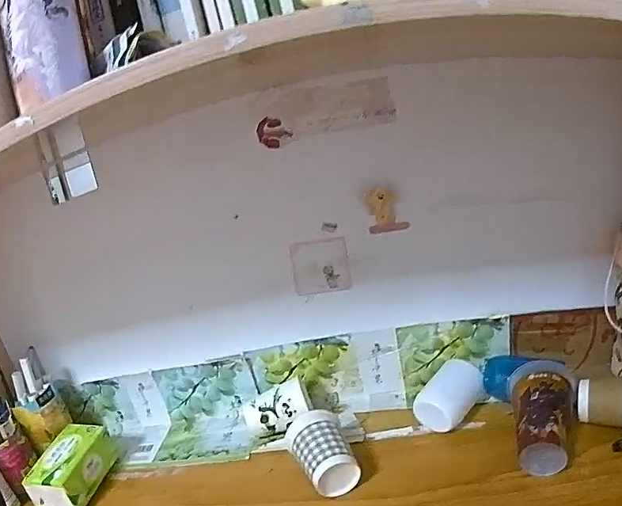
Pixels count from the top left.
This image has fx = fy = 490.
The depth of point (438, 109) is 556 mm.
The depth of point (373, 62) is 548 mm.
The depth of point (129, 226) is 634 mm.
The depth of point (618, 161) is 539 mm.
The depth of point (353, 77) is 555 mm.
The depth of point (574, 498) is 401 mm.
